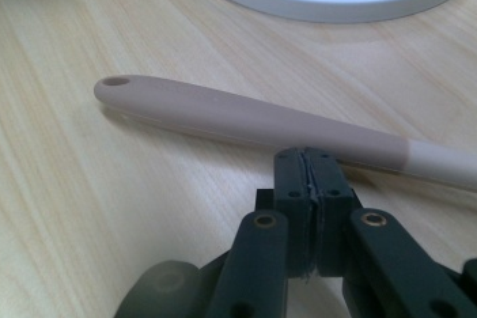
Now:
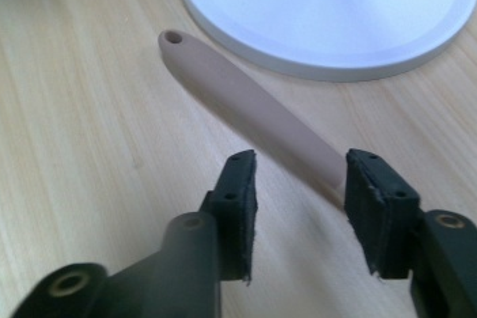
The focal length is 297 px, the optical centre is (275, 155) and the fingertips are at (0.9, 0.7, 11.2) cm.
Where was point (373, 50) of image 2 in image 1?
out of view
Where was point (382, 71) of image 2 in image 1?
[414, 4]
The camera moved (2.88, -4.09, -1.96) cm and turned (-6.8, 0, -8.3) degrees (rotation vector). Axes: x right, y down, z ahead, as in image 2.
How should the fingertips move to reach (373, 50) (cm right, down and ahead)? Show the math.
In image 1: out of view, so can't triangulate
Depth by eye ≈ 16.9 cm
Right of the camera = (x - centre x) * depth / focal length = (373 - 275) * 16.9 / 297 = 5.6 cm
Down from the camera = (y - centre y) * depth / focal length = (50 - 155) * 16.9 / 297 = -6.0 cm
From the fingertips = (right, down, depth) - fingertips = (5.6, -6.0, 16.9) - (0.9, 0.7, 11.2) = (4.7, -6.7, 5.7) cm
Would the fingertips close on that exact spot? no
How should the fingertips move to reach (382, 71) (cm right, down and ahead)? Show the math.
In image 1: (414, 4)
Lens distortion: small
Without the rotation = (414, 4) rotated by (6.8, 0, 8.3) degrees = (448, -19)
Shift in y = -19 - 71 = -90 px
Pixels from centre = -19 - 155 = -174 px
Depth = (focal length * move down - pixels from centre * move ahead) / shift = (297 * (-4.09) - (-174) * (-1.96)) / (-90) = (-1214.73 - 341.04) / (-90) = -1555.77 / (-90) = 17.3 cm
Right of the camera = (x - centre x) * depth / focal length = (382 - 275) * 17.3 / 297 = 6.2 cm
Down from the camera = (y - centre y) * depth / focal length = (71 - 155) * 17.3 / 297 = -4.9 cm
From the fingertips = (right, down, depth) - fingertips = (6.2, -4.9, 17.3) - (0.9, 0.7, 11.2) = (5.3, -5.6, 6.1) cm
Would the fingertips close on that exact spot? no
